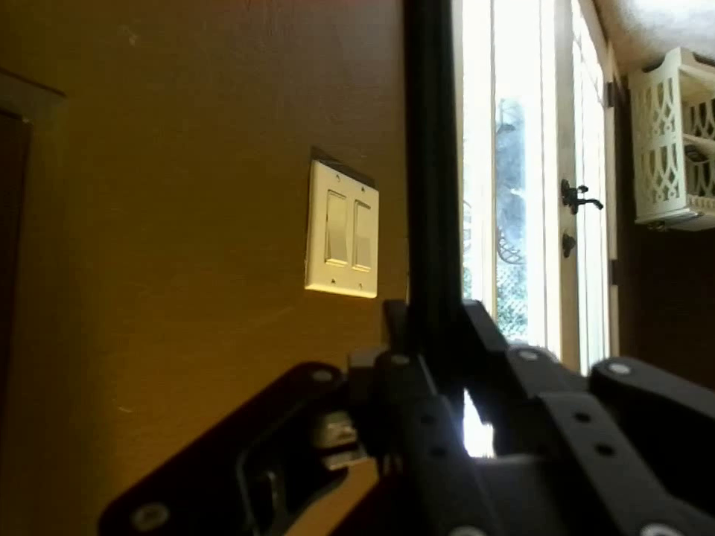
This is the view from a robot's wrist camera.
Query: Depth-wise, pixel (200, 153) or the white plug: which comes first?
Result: not in this picture
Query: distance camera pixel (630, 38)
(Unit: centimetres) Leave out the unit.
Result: 244.7
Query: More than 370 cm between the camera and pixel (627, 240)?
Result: no
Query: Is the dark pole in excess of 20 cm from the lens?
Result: no
